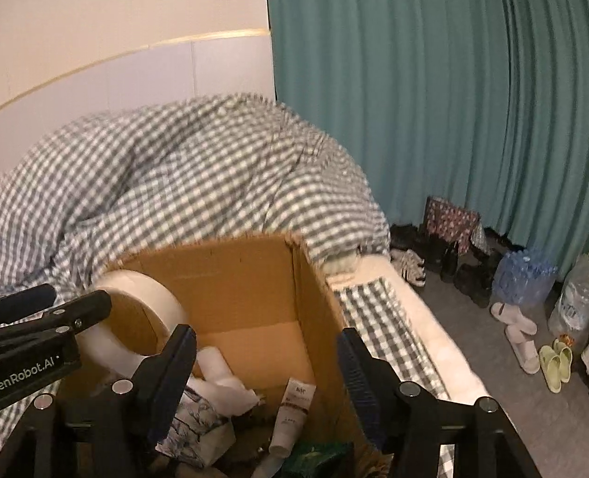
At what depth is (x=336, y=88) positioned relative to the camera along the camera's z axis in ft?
3.930

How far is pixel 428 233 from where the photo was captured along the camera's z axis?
5.320ft

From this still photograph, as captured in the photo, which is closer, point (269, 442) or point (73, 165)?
point (269, 442)

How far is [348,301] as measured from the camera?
411mm

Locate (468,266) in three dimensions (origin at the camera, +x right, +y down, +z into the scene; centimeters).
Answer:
(97.3, 13.5, 139.0)

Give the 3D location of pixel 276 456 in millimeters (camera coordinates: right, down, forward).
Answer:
(-11, 193, 203)

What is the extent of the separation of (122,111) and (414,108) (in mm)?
1392

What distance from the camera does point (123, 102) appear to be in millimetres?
970

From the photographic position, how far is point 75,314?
11.3 cm

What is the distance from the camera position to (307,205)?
1.386ft

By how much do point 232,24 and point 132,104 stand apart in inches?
21.27

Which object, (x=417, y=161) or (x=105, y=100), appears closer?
(x=105, y=100)

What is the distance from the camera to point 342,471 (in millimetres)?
164

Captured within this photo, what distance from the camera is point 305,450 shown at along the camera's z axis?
7.73 inches

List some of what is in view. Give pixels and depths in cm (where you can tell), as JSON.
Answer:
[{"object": "green packet", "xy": [309, 461], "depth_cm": 17.3}, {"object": "teal curtain", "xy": [454, 83], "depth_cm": 127.6}, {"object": "white tube", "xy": [291, 415], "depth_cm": 23.8}, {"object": "white tape roll", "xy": [141, 317]}, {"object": "open cardboard box", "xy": [249, 279], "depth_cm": 33.9}]

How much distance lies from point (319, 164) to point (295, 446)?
0.420 meters

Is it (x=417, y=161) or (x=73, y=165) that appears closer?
(x=73, y=165)

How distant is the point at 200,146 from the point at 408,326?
407 millimetres
